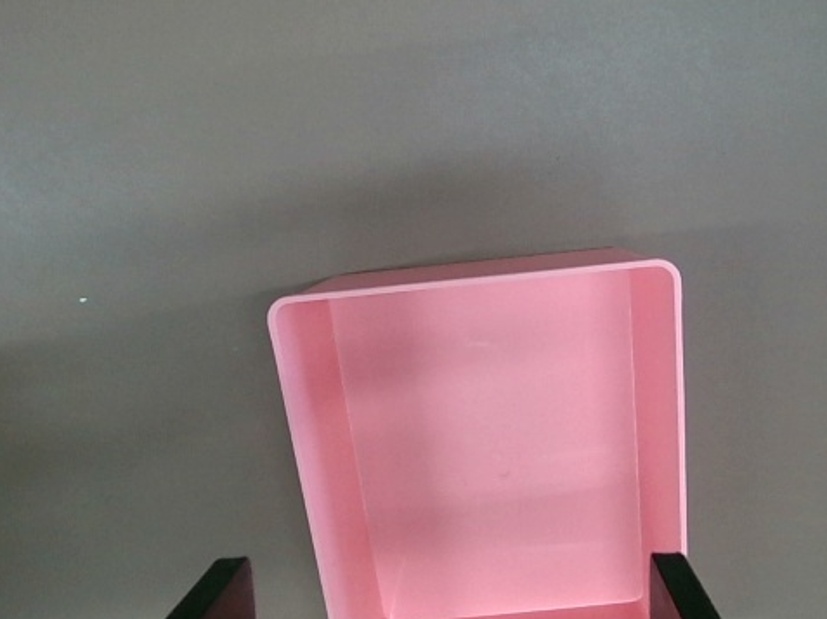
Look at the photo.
What is the forward (approach-axis) distance from the jaw tips to the pink rectangular plastic bin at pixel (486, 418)?
Measured along the approach axis, the fingertips are short of the pink rectangular plastic bin by 34.7 centimeters.

Sideways move to line up with the pink rectangular plastic bin, please.
Centering the tool tip on the pink rectangular plastic bin calls for a sideways translation of 0.6 centimeters right.

